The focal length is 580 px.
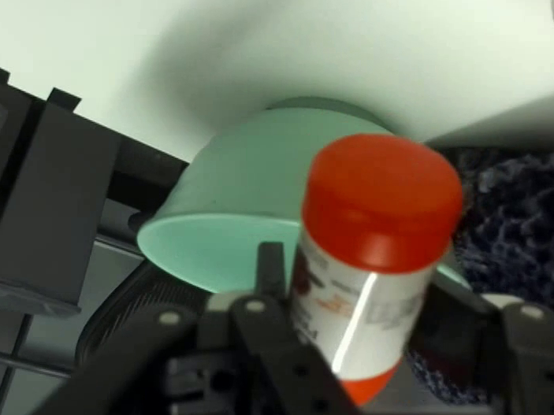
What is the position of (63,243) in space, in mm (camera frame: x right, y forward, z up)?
(-763, 2003, -130)

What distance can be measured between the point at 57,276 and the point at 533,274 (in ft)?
6.36

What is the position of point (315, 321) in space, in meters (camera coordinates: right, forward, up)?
(0.009, 0.146, -0.029)

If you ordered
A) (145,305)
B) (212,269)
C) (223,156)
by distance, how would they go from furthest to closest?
(145,305), (212,269), (223,156)

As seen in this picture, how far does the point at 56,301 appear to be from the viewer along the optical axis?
77.51 inches

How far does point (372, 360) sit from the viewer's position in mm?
150

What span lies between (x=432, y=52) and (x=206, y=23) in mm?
101

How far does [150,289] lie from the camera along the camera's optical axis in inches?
40.69

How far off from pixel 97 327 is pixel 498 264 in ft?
2.88

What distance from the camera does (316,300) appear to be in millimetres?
143

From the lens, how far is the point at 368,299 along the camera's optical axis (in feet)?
0.45

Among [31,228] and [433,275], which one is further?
[31,228]

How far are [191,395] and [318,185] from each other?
5.5cm

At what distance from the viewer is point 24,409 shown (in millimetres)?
2264

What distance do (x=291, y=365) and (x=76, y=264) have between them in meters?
2.07

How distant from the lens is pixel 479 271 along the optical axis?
0.29 m

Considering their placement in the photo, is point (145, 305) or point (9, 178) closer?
point (145, 305)

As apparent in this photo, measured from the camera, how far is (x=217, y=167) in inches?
10.12

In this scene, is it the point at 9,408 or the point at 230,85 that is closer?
the point at 230,85

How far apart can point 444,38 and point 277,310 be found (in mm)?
171

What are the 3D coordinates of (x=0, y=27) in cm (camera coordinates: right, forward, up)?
(-14.6, 29.4, 9.5)

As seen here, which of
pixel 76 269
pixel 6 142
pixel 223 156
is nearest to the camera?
pixel 223 156

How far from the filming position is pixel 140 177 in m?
2.56
